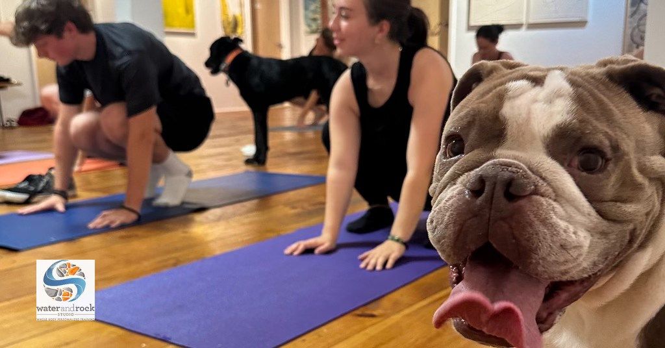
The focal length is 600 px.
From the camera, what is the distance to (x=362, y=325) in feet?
4.32

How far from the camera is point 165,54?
255 centimetres

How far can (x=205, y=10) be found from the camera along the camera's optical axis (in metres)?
8.24

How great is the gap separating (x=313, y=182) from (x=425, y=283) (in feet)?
4.94

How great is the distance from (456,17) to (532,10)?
2.44 feet

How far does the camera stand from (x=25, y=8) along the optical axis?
7.05 feet

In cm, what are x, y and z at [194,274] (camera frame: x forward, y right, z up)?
(169, -39, -28)

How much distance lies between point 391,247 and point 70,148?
62.4 inches

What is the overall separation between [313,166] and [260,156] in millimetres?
402

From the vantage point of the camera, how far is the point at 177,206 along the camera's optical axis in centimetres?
258

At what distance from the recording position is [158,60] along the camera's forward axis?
2492mm

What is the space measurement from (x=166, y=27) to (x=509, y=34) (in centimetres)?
447

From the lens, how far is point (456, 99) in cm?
107

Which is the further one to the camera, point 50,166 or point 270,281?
point 50,166

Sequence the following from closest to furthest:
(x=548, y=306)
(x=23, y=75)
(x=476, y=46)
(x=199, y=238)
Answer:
(x=548, y=306) → (x=199, y=238) → (x=476, y=46) → (x=23, y=75)

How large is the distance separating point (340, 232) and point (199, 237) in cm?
50

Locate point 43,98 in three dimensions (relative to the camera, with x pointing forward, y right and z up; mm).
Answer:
(6957, -3354, 877)

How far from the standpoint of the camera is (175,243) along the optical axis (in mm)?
2039

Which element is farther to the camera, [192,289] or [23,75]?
[23,75]

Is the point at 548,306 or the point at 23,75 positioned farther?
the point at 23,75

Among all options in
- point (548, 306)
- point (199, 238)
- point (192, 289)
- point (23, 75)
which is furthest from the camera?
point (23, 75)

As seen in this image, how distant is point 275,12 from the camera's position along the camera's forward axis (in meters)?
9.45

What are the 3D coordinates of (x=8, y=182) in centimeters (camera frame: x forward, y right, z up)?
(315, -170, -5)
